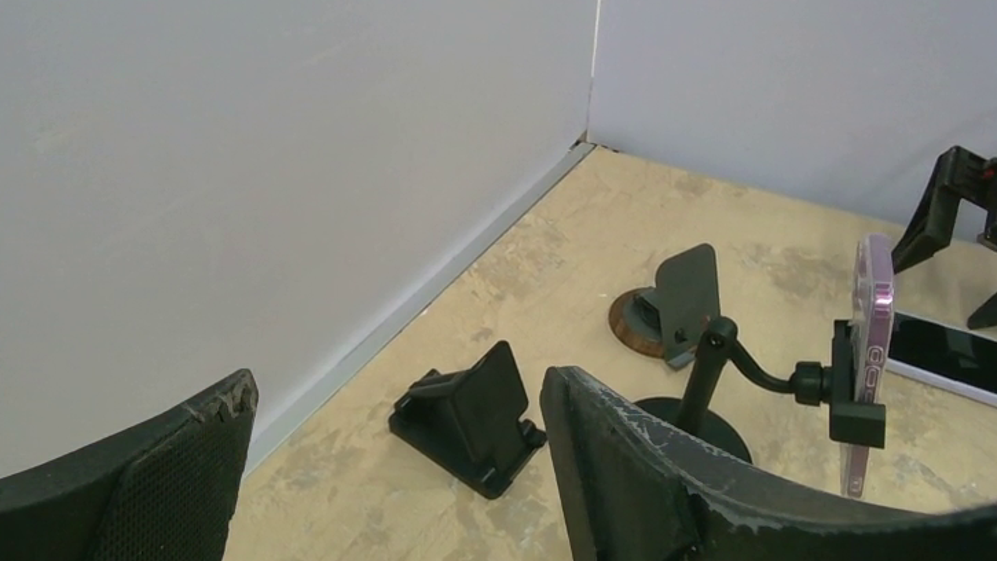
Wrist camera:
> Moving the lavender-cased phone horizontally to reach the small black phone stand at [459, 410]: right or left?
left
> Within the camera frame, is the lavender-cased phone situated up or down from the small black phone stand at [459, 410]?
up
